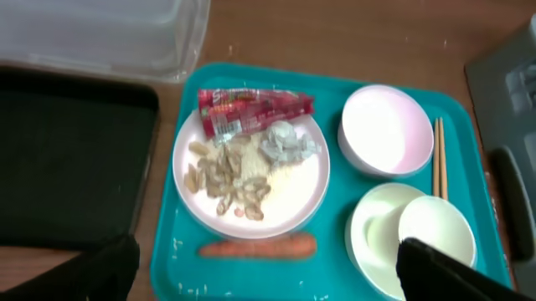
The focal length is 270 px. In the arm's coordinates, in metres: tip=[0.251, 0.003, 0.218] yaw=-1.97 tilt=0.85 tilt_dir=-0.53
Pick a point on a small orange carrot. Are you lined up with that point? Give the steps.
Small orange carrot: at (255, 246)
Going straight down, the gripper lands at: (238, 255)
Gap right in the picture ≈ 0.018 m
Gap up in the picture ≈ 0.010 m
Picture right, in the arm's axes = (cos(yaw), sin(yaw)) = (cos(-1.97), sin(-1.97)) = (-0.389, -0.921)
Picture up, in the arm's axes = (-sin(yaw), cos(yaw)) = (0.921, -0.389)
Move = gap right * picture right + gap up * picture up = 0.018 * (-0.389, -0.921) + 0.010 * (0.921, -0.389) = (0.002, -0.020) m
Target = tip + move = (0.251, 0.003) + (0.002, -0.020) = (0.253, -0.017) m
Distance to move = sqrt(0.002^2 + (-0.020)^2) = 0.02010 m
Lined up (within 0.02 m)? 0.02010 >= 0.02, so no
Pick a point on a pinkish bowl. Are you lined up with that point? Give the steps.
Pinkish bowl: at (385, 132)
Going straight down, the gripper lands at: (238, 255)
Gap right in the picture ≈ 0.198 m
Gap up in the picture ≈ 0.164 m
Picture right, in the arm's axes = (cos(yaw), sin(yaw)) = (cos(-1.97), sin(-1.97)) = (-0.389, -0.921)
Picture up, in the arm's axes = (-sin(yaw), cos(yaw)) = (0.921, -0.389)
Move = gap right * picture right + gap up * picture up = 0.198 * (-0.389, -0.921) + 0.164 * (0.921, -0.389) = (0.074, -0.246) m
Target = tip + move = (0.251, 0.003) + (0.074, -0.246) = (0.325, -0.243) m
Distance to move = sqrt(0.074^2 + (-0.246)^2) = 0.257 m
Lined up (within 0.02 m)? 0.257 >= 0.02, so no
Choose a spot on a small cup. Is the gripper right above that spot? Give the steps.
Small cup: at (435, 230)
Going straight down, the gripper lands at: (238, 255)
Gap right in the picture ≈ 0.192 m
Gap up in the picture ≈ 0.024 m
Picture right, in the arm's axes = (cos(yaw), sin(yaw)) = (cos(-1.97), sin(-1.97)) = (-0.389, -0.921)
Picture up, in the arm's axes = (-sin(yaw), cos(yaw)) = (0.921, -0.389)
Move = gap right * picture right + gap up * picture up = 0.192 * (-0.389, -0.921) + 0.024 * (0.921, -0.389) = (-0.053, -0.186) m
Target = tip + move = (0.251, 0.003) + (-0.053, -0.186) = (0.198, -0.183) m
Distance to move = sqrt((-0.053)^2 + (-0.186)^2) = 0.193 m
Lined up (within 0.02 m)? 0.193 >= 0.02, so no
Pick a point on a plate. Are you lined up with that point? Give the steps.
Plate: at (303, 191)
Going straight down, the gripper lands at: (238, 255)
Gap right in the picture ≈ 0.076 m
Gap up in the picture ≈ 0.074 m
Picture right, in the arm's axes = (cos(yaw), sin(yaw)) = (cos(-1.97), sin(-1.97)) = (-0.389, -0.921)
Picture up, in the arm's axes = (-sin(yaw), cos(yaw)) = (0.921, -0.389)
Move = gap right * picture right + gap up * picture up = 0.076 * (-0.389, -0.921) + 0.074 * (0.921, -0.389) = (0.039, -0.099) m
Target = tip + move = (0.251, 0.003) + (0.039, -0.099) = (0.290, -0.096) m
Distance to move = sqrt(0.039^2 + (-0.099)^2) = 0.106 m
Lined up (within 0.02 m)? 0.106 >= 0.02, so no
